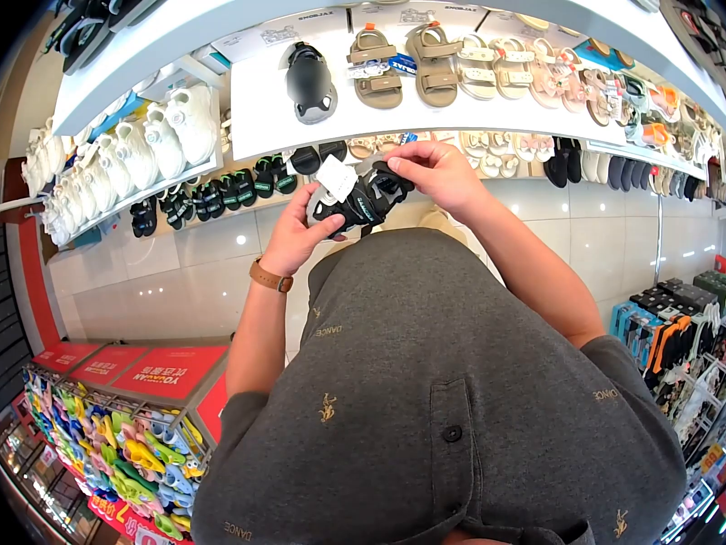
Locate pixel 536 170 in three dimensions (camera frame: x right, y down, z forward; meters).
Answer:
(0.753, -0.456, 0.995)

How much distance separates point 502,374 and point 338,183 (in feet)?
0.994

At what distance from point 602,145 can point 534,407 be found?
38.60 inches

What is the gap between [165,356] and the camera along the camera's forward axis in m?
1.339

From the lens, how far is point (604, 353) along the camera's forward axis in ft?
0.673

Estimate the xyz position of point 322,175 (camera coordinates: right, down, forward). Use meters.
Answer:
(-0.061, -0.143, 0.390)

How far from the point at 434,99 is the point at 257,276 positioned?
16.69 inches

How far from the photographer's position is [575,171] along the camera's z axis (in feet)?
3.060

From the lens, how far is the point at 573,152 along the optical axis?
885mm

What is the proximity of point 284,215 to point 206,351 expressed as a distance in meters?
1.426

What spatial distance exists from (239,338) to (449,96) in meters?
0.547

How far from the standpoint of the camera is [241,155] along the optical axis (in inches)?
19.38

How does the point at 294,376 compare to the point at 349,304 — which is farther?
the point at 349,304

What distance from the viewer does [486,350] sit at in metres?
0.200

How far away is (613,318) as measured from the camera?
1562mm

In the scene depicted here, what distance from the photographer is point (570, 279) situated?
27.9 centimetres

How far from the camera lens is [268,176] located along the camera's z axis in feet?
3.442

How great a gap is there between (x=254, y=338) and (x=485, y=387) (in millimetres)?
313

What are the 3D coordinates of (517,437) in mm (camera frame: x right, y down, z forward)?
(95, 103, 132)
